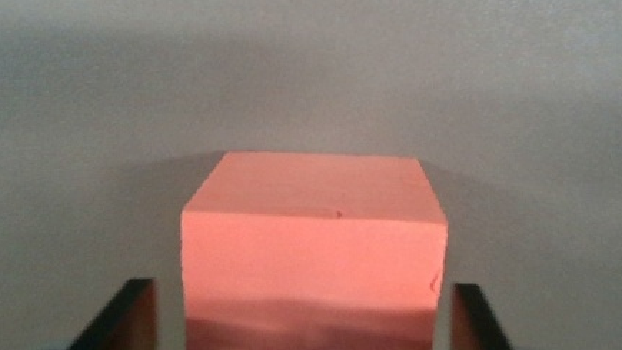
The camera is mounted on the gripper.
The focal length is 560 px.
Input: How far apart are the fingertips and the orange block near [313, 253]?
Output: 4.9 centimetres.
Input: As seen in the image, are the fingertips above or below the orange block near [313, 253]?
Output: Below.
